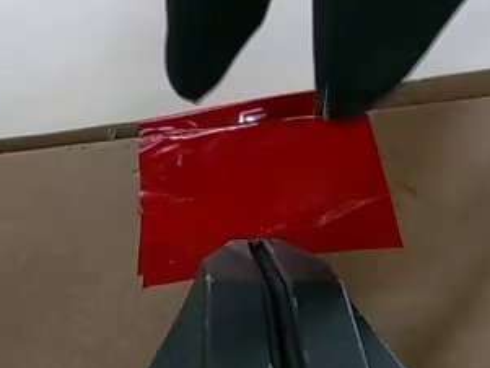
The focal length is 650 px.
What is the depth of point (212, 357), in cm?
6.5
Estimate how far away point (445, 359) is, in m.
0.094
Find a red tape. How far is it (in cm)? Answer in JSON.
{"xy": [261, 178], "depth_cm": 12.2}
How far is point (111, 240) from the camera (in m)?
0.119
